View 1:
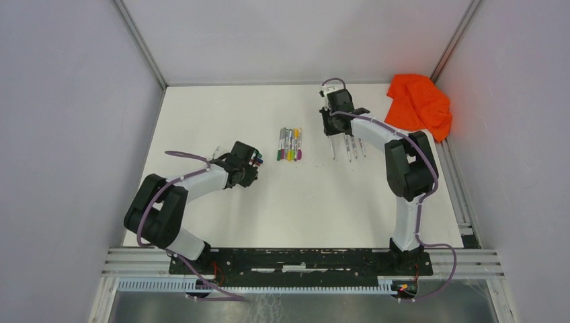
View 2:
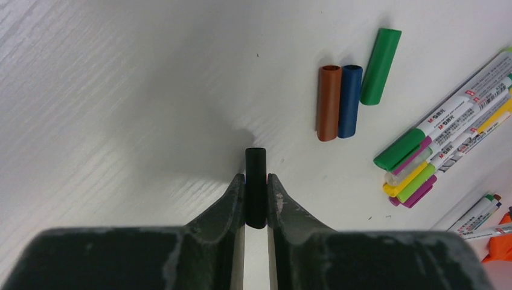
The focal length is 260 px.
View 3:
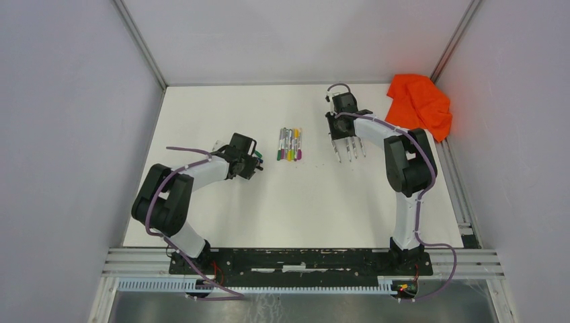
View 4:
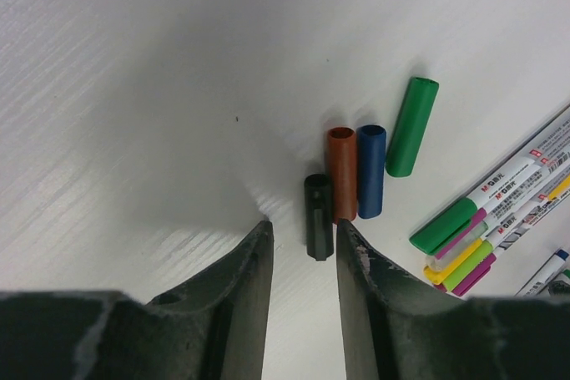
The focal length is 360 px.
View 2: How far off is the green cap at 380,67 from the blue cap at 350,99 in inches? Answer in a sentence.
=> Measured point to point, the blue cap at 350,99 and the green cap at 380,67 are 1.0 in apart.
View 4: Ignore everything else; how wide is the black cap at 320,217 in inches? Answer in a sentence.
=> For the black cap at 320,217, the width is 0.4 in.
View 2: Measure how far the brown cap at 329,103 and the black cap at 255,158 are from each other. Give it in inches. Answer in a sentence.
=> The estimated distance from the black cap at 255,158 to the brown cap at 329,103 is 2.0 in.
